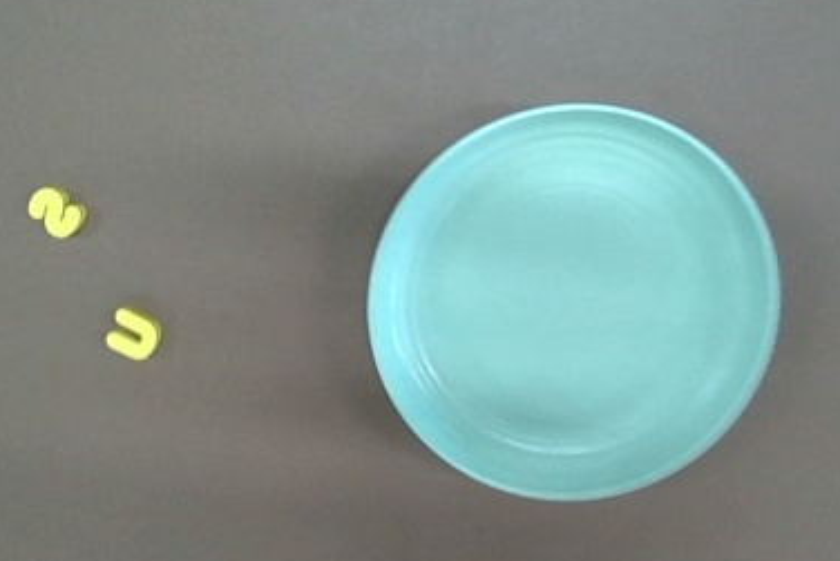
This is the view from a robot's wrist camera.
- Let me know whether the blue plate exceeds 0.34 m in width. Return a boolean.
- False
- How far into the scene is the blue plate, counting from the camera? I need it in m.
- About 0.442 m.
